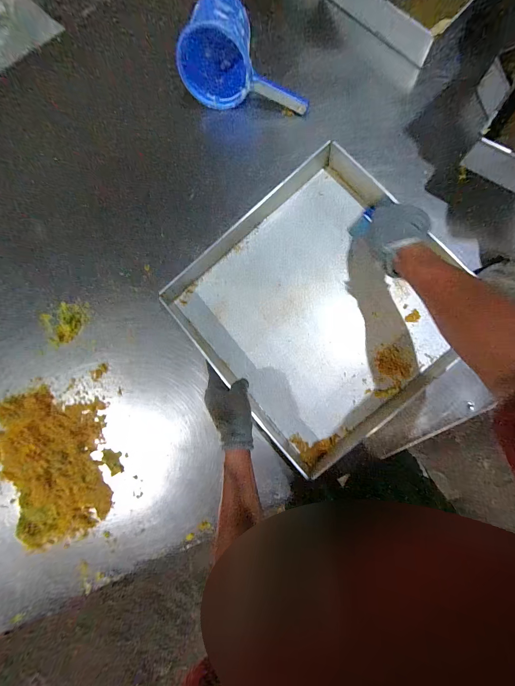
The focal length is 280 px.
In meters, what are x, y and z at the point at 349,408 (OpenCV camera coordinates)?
(0.181, 0.130, 0.551)

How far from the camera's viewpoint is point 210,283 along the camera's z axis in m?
0.61

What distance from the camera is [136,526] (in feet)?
1.98

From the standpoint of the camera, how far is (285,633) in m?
0.49

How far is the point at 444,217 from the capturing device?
55.7 centimetres

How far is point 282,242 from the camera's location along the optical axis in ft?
1.97

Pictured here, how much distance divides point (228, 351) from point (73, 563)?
2.025 feet

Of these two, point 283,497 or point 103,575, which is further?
point 103,575

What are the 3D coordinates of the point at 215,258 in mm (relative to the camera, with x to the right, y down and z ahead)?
(-91, -184, 607)

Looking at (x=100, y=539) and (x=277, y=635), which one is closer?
(x=277, y=635)

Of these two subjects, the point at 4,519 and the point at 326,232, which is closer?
the point at 326,232

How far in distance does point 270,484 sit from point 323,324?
0.34m

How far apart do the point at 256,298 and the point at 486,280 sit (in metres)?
0.44

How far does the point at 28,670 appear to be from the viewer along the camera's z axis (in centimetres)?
63.1

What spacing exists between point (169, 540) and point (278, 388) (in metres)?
0.42

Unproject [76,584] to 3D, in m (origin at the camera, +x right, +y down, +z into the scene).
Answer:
(-0.420, 0.560, 0.646)

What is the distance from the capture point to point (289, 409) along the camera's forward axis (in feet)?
1.87

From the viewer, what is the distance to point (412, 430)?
0.54 m

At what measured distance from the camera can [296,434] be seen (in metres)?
0.56

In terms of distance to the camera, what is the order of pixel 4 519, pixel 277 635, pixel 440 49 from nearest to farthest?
1. pixel 277 635
2. pixel 440 49
3. pixel 4 519

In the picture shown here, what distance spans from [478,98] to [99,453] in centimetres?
109.7

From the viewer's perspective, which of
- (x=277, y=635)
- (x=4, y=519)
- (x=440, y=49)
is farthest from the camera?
(x=4, y=519)

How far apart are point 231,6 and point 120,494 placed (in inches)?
40.04
